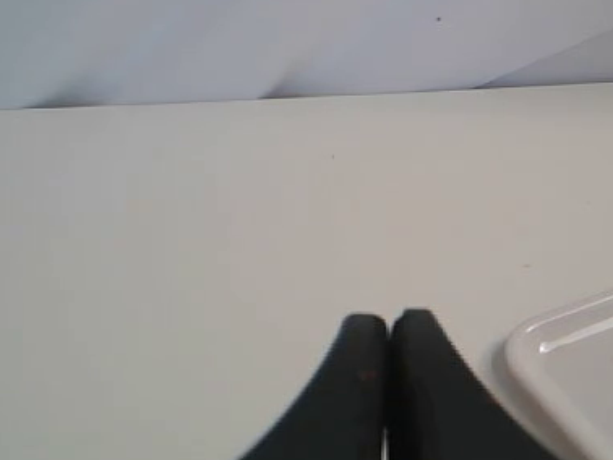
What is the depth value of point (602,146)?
585 millimetres
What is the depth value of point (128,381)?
421 millimetres
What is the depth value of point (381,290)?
460 millimetres
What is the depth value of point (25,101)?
751 millimetres
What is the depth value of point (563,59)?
687 millimetres
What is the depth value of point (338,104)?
702 millimetres
